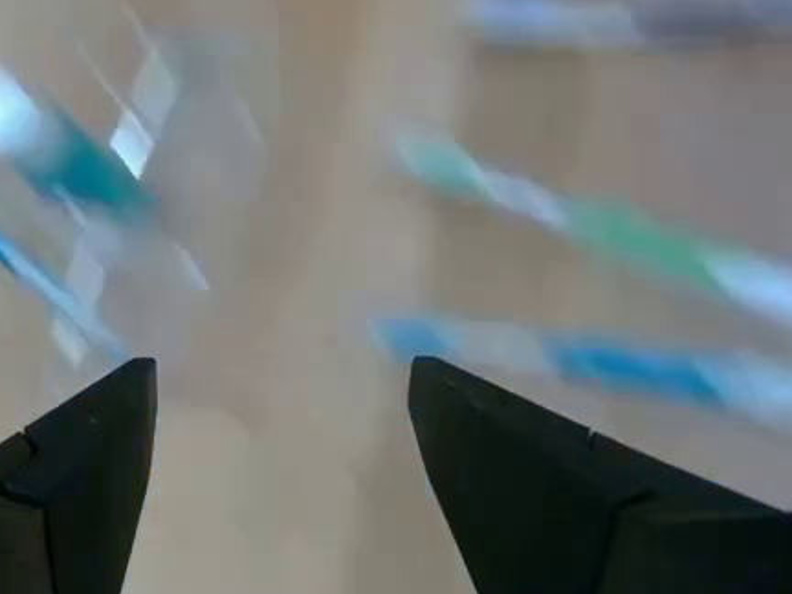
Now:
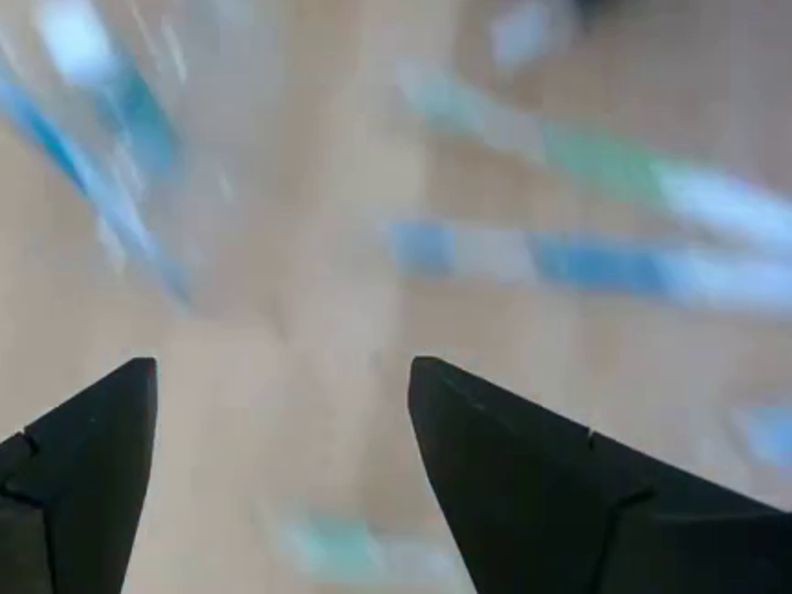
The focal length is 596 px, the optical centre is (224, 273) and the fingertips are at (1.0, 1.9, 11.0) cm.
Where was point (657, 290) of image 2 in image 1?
[701, 397]
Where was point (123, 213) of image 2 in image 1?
[73, 308]
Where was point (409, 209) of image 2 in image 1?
[406, 291]
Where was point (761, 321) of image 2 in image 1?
out of view
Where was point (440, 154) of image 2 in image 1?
[445, 223]
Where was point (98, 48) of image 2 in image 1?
[42, 132]
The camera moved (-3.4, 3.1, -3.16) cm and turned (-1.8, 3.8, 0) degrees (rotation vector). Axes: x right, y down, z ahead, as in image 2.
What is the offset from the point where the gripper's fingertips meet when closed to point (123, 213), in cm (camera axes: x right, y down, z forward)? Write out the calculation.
Match in image 1: (73, 308)
Lens distortion: small
Without the rotation = (73, 308) rotated by (1.8, -3.8, 0) degrees = (30, 290)
Parallax in x = 30 - 123 = -93 px
Pixels from centre = 30 - 224 = -194 px
Depth = (focal length · move right - pixels from centre · move ahead) / parallax = (596 · (-3.4) - (-194) · (-3.16)) / (-93) = (-2026.4 - 613.04) / (-93) = -2639.44 / (-93) = 28.4 cm
Right of the camera = (x - centre x) · depth / focal length = (123 - 224) · 28.4 / 596 = -4.8 cm
Down from the camera = (y - centre y) · depth / focal length = (213 - 273) · 28.4 / 596 = -2.9 cm
Offset = (right, down, depth) - fingertips = (-4.8, -2.9, 28.4) - (1.0, 1.9, 11.0) = (-5.8, -4.8, 17.4) cm
Between the fingers? no
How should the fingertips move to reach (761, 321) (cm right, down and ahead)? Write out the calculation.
Match in image 1: out of view, so can't triangulate
Depth by eye ≈ 23.9 cm
Right of the camera ≈ 21.8 cm
Down from the camera ≈ 2.0 cm
Offset = (right, down, depth) - fingertips = (21.8, 2.0, 23.9) - (1.0, 1.9, 11.0) = (20.8, 0.1, 12.9) cm
Between the fingers? no
